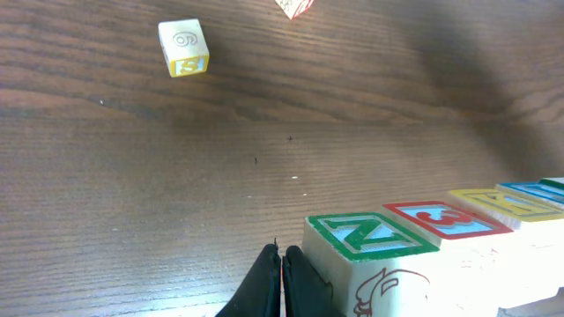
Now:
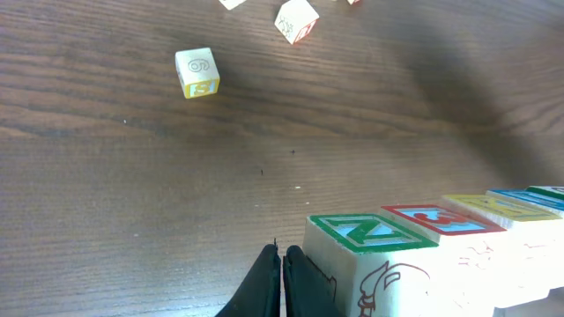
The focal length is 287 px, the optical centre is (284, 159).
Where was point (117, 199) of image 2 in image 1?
[93, 189]
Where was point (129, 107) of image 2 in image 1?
[106, 86]
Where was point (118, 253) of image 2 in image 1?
[95, 249]
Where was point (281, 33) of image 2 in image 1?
[279, 6]
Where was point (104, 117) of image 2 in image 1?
[77, 96]
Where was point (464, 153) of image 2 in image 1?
[471, 143]
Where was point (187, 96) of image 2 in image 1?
[172, 74]
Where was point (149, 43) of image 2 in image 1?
[129, 13]
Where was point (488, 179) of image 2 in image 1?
[495, 170]
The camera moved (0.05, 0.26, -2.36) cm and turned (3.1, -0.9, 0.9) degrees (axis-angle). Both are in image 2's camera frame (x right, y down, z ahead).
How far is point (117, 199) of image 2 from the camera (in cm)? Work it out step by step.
Match in image 1: (93, 189)
Lens distortion: small
Without the rotation = (93, 189) rotated by (-3.1, 0.9, -0.9) degrees = (99, 207)
Parallax in x = 99 − 117 = -18 px
Pixels from centre = 99 − 284 = -185 px
Depth = (focal length × move right − pixels from centre × move ahead) ÷ parallax = (287 × 0.05 − (-185) × (-2.36)) ÷ (-18) = (14.35 − 436.6) ÷ (-18) = -422.25 ÷ (-18) = 23.5 cm
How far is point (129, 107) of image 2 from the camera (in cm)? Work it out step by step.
Match in image 1: (106, 86)
Lens distortion: small
Without the rotation = (106, 86) rotated by (-3.1, 0.9, -0.9) degrees = (113, 106)
Parallax in x = 113 − 129 = -16 px
Pixels from centre = 113 − 284 = -171 px
Depth = (focal length × move right − pixels from centre × move ahead) ÷ parallax = (287 × 0.05 − (-171) × (-2.36)) ÷ (-16) = (14.35 − 403.56) ÷ (-16) = -389.21 ÷ (-16) = 24.3 cm
